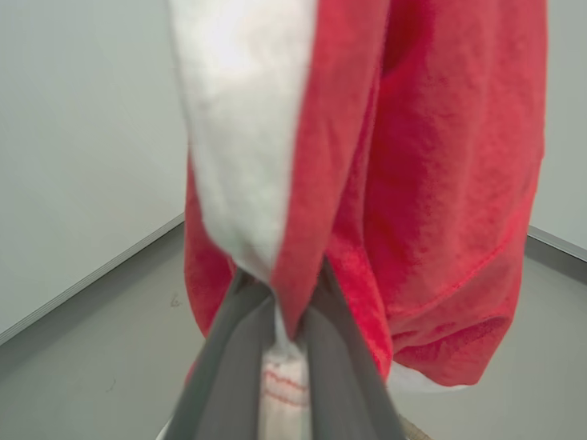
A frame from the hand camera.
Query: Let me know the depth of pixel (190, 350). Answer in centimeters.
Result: 56.2 centimeters.
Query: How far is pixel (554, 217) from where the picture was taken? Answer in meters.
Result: 0.573 meters.
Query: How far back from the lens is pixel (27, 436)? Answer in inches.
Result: 18.8 inches.
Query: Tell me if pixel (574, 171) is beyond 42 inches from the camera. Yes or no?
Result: No.
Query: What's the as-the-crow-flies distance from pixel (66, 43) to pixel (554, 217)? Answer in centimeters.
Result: 66.5 centimeters.
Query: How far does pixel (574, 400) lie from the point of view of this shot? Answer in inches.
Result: 20.1 inches.
